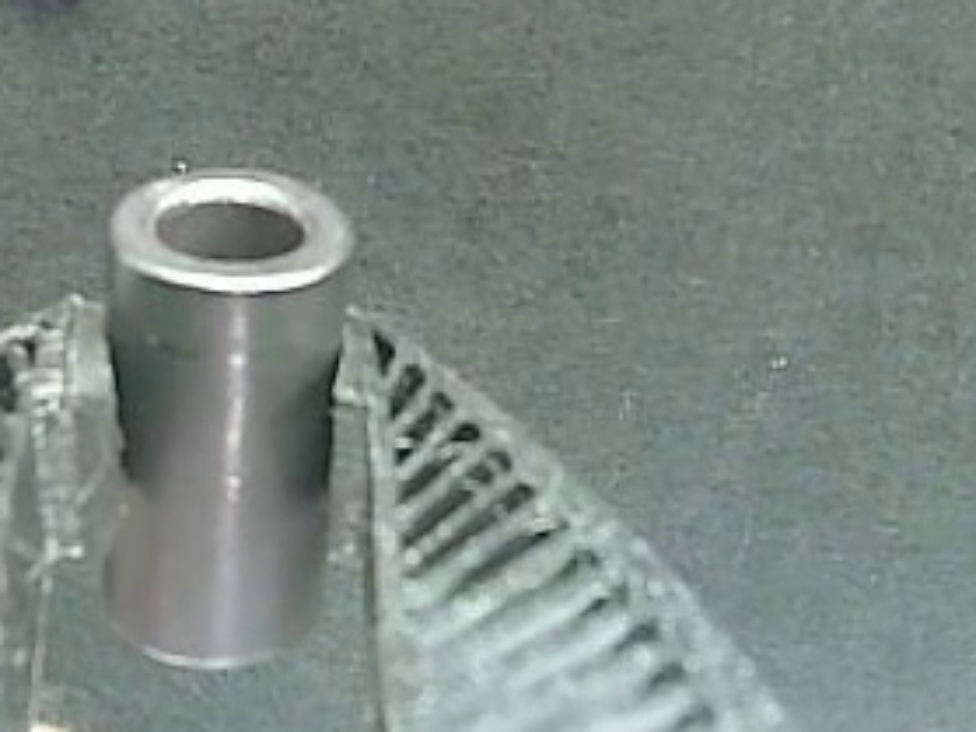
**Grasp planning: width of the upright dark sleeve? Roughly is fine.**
2 cm.

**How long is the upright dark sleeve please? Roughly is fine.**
4 cm.

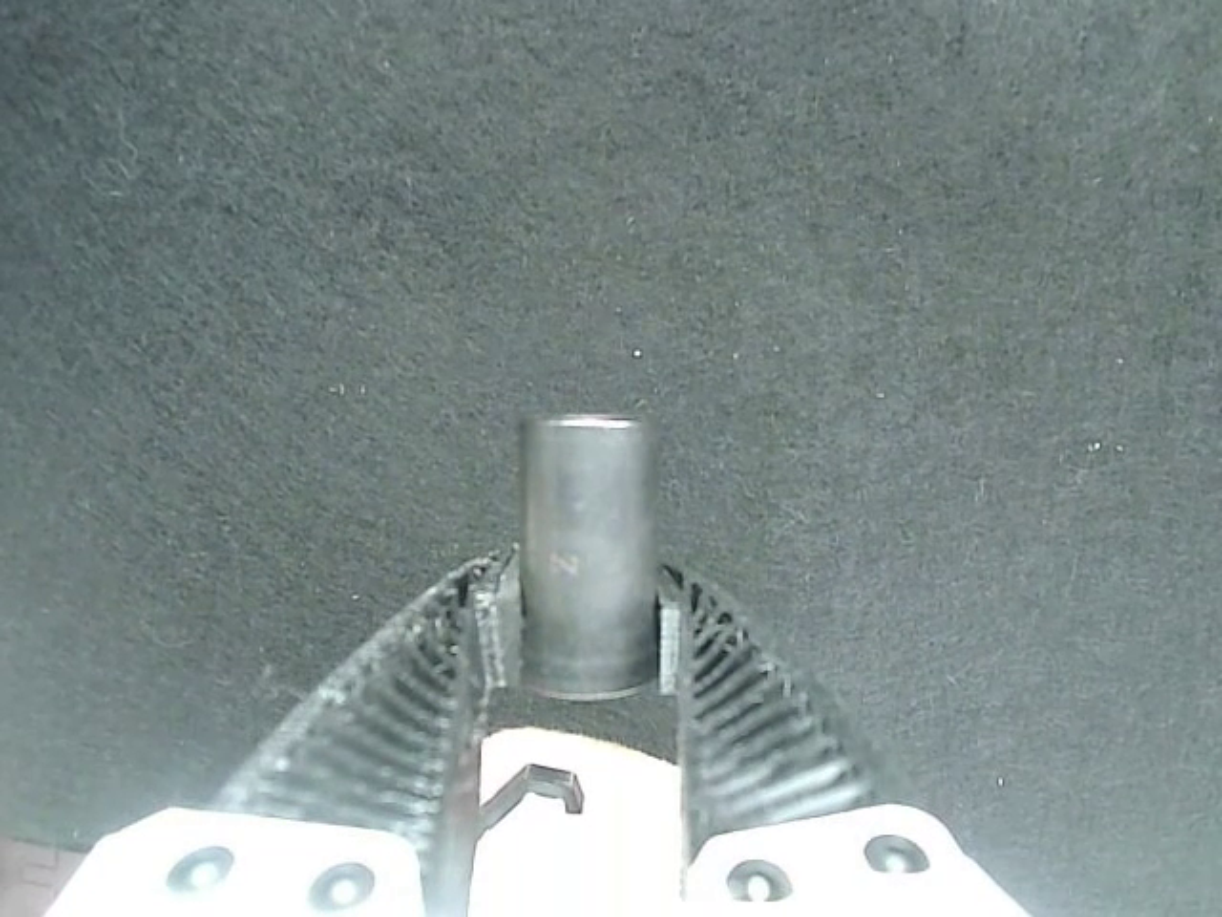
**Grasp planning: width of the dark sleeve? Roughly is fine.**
2 cm.

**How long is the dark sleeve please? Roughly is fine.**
4 cm.

